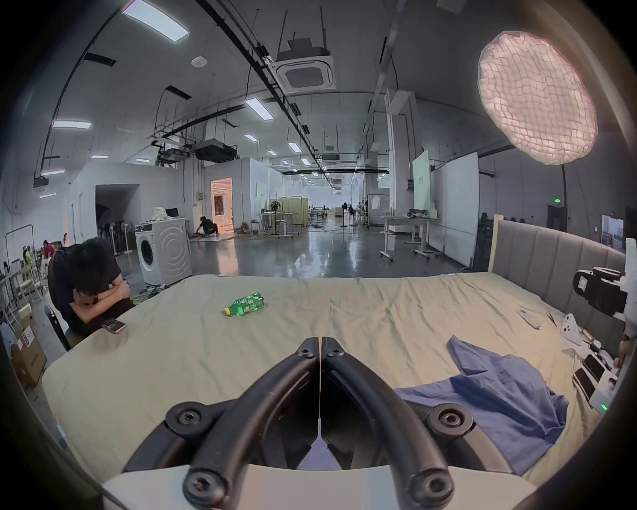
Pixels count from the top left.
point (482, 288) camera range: 0.730 m
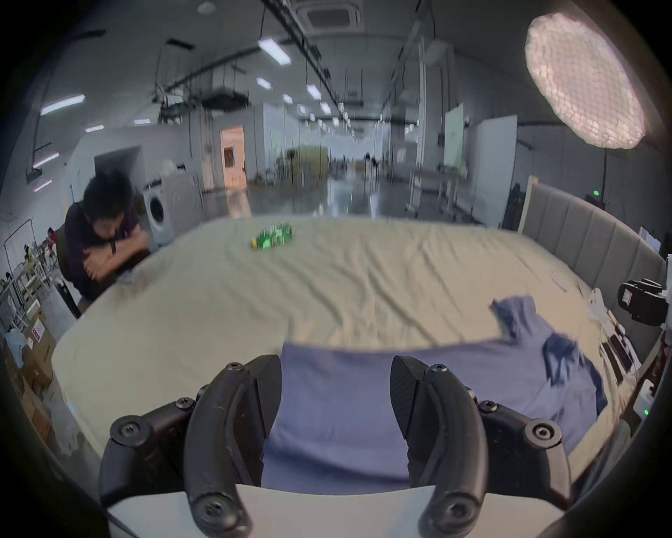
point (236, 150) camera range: 5.666 m
